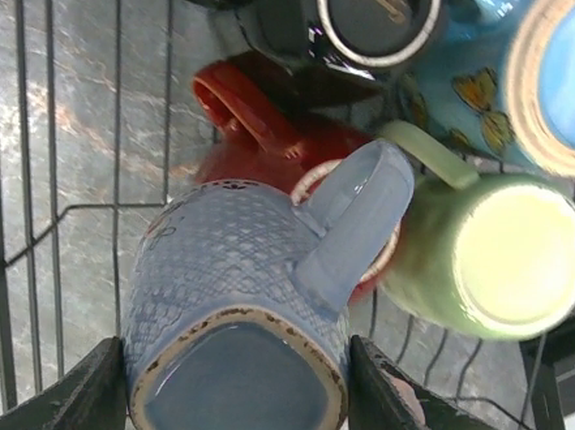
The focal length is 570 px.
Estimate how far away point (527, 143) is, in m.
0.231
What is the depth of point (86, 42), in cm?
30.4
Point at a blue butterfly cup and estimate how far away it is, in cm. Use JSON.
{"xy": [546, 89], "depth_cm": 22.1}
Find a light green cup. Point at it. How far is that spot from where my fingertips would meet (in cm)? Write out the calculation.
Where the fingertips would meet: at (239, 351), depth ≈ 14.9 cm
Light green cup: at (488, 271), depth ≈ 26.3 cm
Forward = object depth - fingertip depth = 26.3 - 14.9 = 11.4 cm
Right of the fingertips ≈ 11.5 cm
Down from the fingertips ≈ -2.3 cm
Straight-line distance = √(forward² + right² + down²) = √(11.4² + 11.5² + (-2.3)²) = 16.4 cm
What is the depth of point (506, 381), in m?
0.435
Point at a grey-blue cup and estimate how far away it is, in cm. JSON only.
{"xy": [254, 262], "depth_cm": 12.5}
